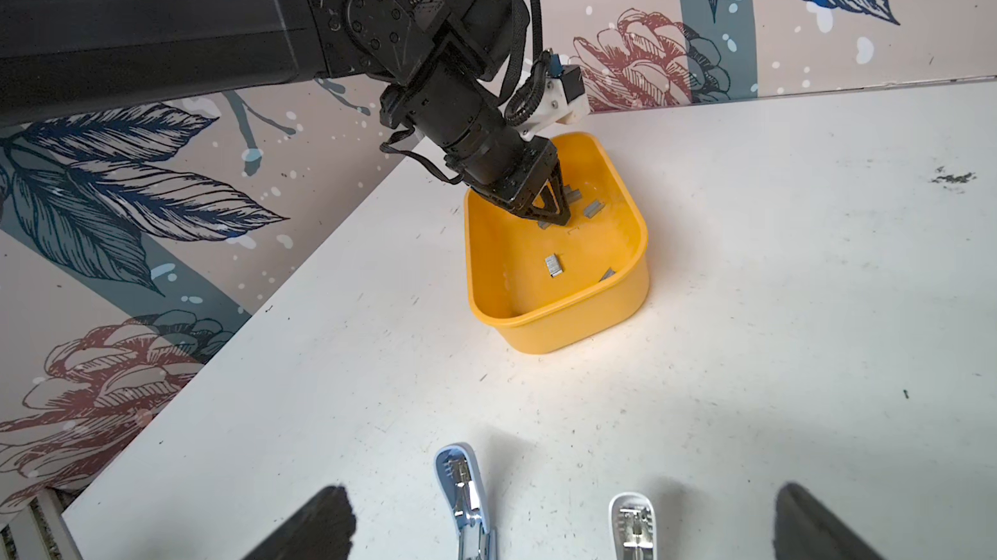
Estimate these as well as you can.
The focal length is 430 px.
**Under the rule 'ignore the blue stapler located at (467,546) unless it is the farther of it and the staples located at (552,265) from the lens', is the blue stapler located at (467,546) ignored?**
yes

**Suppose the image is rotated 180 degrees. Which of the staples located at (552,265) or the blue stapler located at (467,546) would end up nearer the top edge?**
the blue stapler

